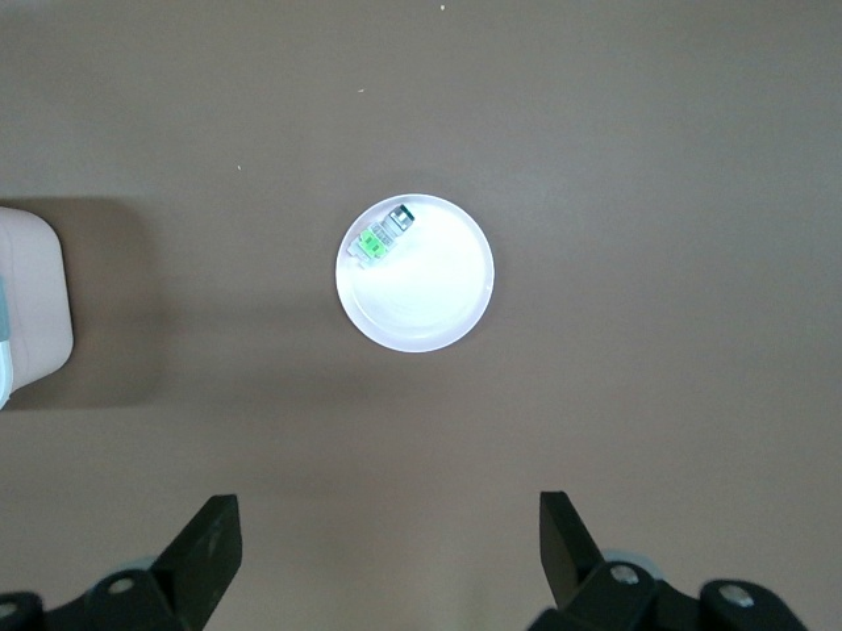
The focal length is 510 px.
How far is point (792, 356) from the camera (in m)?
0.624
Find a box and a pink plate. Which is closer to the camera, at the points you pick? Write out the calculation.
Box: at (28, 308), depth: about 52.6 cm
Pink plate: at (432, 300), depth: about 61.2 cm
Compare the depths: 52.6 < 61.2
Answer: box
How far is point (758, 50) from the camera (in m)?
0.571
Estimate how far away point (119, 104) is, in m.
0.581
